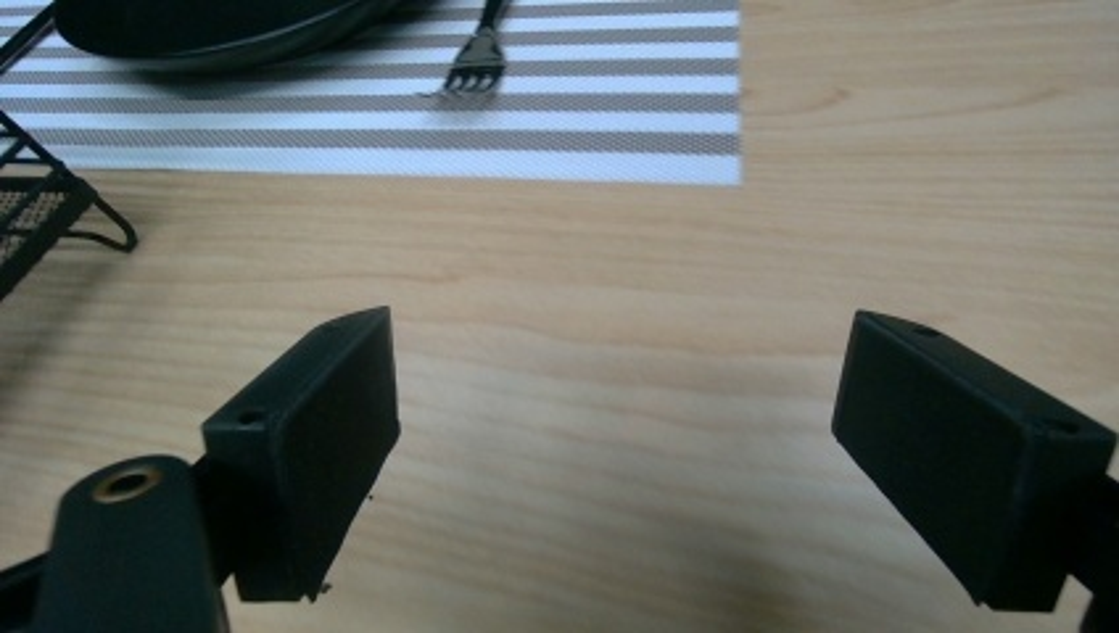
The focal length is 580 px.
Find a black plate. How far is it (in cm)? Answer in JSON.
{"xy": [183, 35], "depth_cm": 27.2}
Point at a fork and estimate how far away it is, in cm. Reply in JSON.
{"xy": [476, 72], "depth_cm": 23.6}
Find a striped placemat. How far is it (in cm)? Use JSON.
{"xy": [610, 109], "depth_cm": 21.7}
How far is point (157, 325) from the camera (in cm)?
18.7
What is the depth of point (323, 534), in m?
0.074
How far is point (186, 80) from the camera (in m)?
0.275
